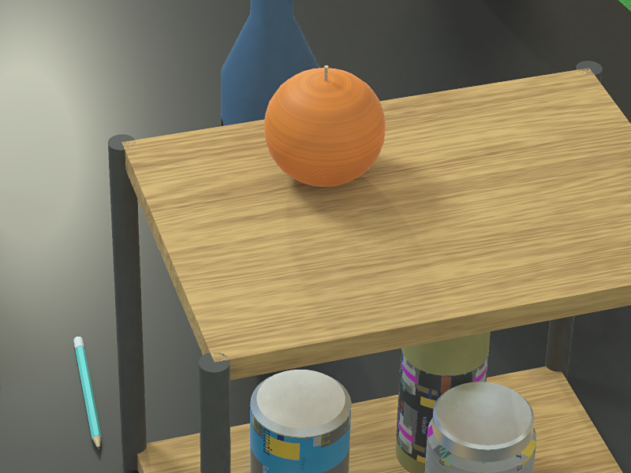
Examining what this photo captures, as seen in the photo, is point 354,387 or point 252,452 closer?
point 252,452

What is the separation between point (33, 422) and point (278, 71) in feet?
1.032

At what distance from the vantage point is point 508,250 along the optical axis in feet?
4.484

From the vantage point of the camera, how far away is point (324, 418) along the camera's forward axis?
1.454m

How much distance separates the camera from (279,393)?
1473 mm

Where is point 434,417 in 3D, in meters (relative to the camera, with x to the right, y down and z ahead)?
(0.080, 0.121, 1.500)

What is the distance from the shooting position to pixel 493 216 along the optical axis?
54.88 inches

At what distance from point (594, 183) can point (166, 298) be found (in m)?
0.461

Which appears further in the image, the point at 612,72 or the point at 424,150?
the point at 612,72

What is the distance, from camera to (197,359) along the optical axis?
1.712 m

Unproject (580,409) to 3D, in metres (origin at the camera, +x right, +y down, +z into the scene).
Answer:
(0.194, 0.127, 1.650)

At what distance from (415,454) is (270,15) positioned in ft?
1.102

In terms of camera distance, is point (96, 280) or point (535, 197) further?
point (96, 280)

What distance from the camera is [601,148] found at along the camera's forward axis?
1455 mm

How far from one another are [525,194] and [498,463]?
19.2cm

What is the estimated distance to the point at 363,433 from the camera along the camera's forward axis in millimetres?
1625

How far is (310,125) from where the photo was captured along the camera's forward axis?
4.494 ft
